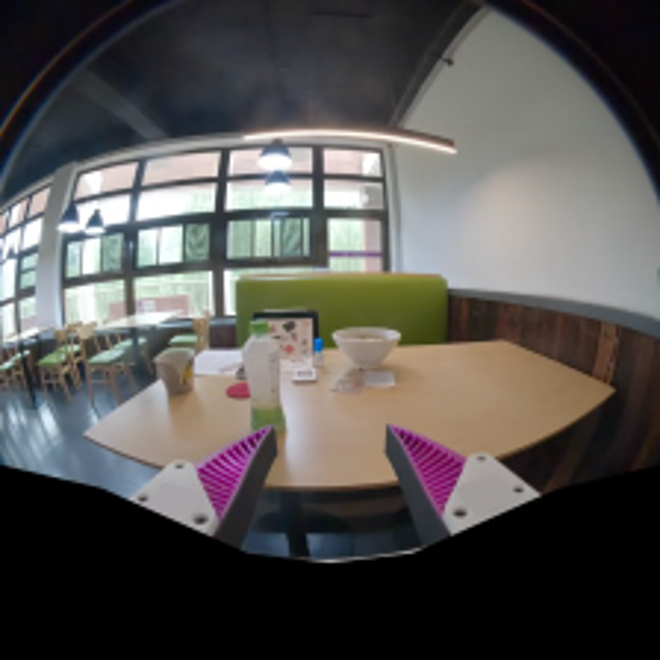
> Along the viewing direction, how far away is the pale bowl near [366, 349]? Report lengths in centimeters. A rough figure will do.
Estimated at 67 cm.
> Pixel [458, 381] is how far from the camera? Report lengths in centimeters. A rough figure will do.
That's 59 cm.
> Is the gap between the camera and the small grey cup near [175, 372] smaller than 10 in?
No.
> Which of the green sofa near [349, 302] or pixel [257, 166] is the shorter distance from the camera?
The green sofa near [349, 302] is closer to the camera.
